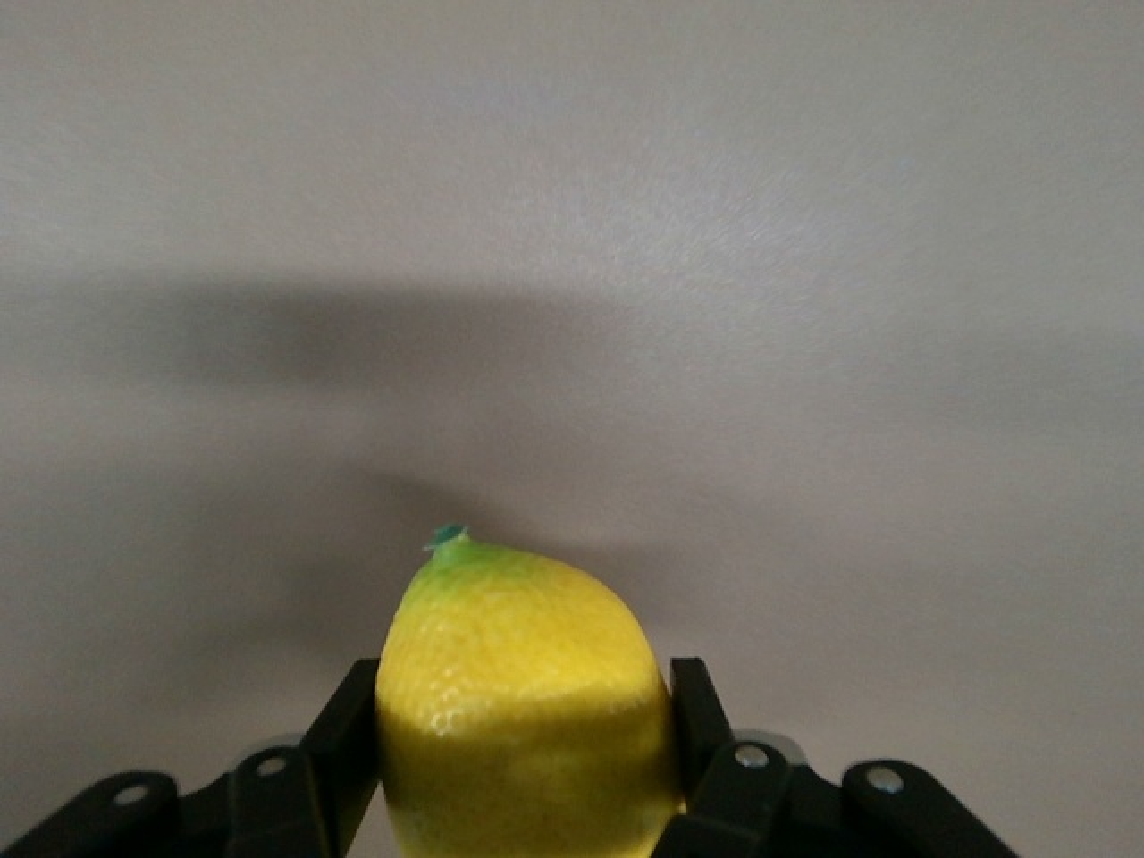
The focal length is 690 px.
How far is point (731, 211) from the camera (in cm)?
20.1
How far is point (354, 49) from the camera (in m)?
0.188
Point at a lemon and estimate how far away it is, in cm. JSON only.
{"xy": [526, 733], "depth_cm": 11.9}
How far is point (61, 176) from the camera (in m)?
0.191
